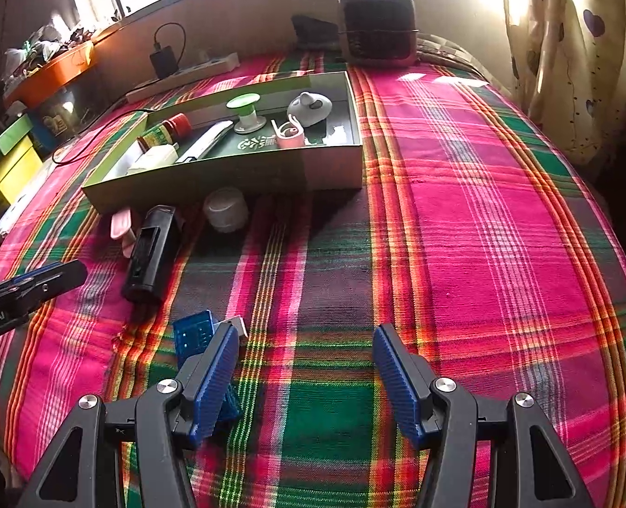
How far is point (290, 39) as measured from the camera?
1.593 ft

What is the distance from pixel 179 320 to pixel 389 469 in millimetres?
121

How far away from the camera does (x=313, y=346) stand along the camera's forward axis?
12.8 centimetres

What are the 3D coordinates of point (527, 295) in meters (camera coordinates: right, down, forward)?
(0.121, 0.023, 0.126)

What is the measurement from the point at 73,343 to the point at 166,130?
219 millimetres

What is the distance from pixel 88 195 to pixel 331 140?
0.225 meters

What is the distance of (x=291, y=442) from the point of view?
0.101 metres

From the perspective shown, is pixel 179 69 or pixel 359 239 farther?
pixel 179 69

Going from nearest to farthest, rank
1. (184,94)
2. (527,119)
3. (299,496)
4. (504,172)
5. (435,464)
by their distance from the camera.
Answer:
1. (435,464)
2. (299,496)
3. (504,172)
4. (527,119)
5. (184,94)

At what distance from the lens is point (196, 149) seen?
0.760 ft

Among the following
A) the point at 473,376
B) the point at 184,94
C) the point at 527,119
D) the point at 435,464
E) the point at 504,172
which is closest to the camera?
the point at 435,464

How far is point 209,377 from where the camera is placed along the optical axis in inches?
3.13

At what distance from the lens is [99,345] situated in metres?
0.137

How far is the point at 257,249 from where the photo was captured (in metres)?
0.169

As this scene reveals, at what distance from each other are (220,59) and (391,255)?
0.539 meters

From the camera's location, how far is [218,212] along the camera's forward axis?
0.169 meters

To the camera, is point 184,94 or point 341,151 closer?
point 341,151

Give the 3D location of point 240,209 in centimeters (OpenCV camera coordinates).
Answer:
(-4.6, -2.8, 17.5)

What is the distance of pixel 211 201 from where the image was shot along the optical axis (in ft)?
0.577

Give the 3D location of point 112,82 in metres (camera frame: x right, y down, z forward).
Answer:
(-0.526, -0.463, 0.516)

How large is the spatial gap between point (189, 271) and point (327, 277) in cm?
8.5

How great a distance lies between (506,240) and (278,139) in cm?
18.1

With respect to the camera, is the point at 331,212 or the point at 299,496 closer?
the point at 299,496
